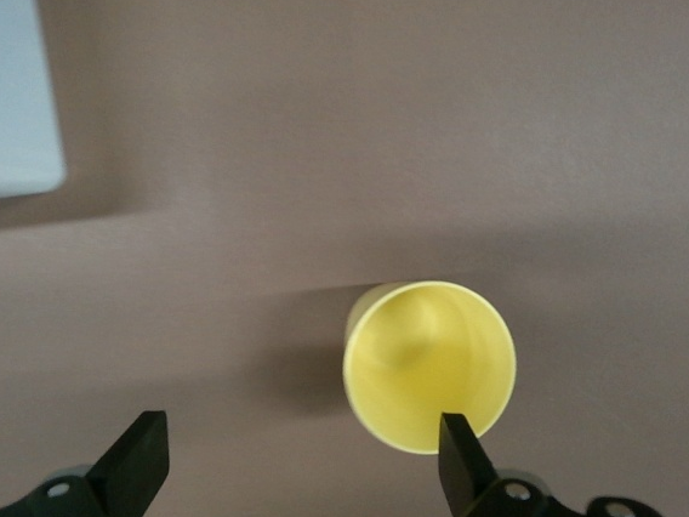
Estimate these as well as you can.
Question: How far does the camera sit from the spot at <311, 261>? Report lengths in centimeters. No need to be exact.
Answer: 28 centimeters

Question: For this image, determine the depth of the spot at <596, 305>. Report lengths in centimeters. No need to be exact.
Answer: 30 centimeters

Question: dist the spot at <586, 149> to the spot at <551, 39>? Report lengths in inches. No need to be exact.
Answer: 3 inches

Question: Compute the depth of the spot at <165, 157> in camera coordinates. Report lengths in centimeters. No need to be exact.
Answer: 26 centimeters

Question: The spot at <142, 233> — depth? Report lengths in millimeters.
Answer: 266 millimeters

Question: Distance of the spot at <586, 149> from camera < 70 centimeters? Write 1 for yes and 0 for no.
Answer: 1

